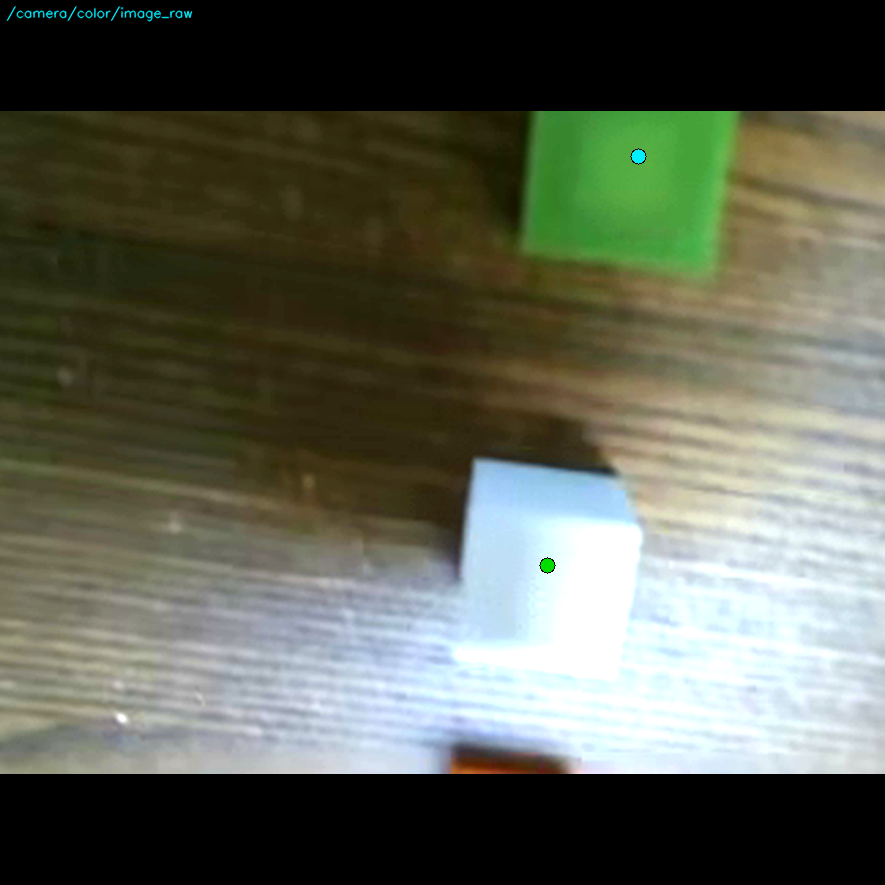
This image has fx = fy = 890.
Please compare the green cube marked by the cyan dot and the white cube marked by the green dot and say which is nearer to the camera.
the green cube
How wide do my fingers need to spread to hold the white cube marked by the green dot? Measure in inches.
1.0 in
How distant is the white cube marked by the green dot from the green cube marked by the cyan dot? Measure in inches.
2.3 in
